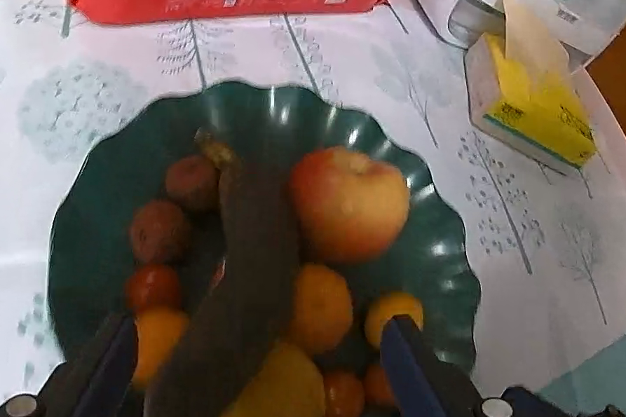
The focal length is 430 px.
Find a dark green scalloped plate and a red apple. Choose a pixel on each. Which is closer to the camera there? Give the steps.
Dark green scalloped plate: pixel (270, 123), depth ~ 26.7 cm
Red apple: pixel (352, 200), depth ~ 19.8 cm
Depths: 19.8 < 26.7
Answer: red apple
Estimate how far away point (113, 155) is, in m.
0.223
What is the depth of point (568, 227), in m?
0.324
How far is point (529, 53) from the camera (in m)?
0.299
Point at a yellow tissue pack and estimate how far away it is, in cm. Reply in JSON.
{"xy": [519, 85], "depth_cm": 30.9}
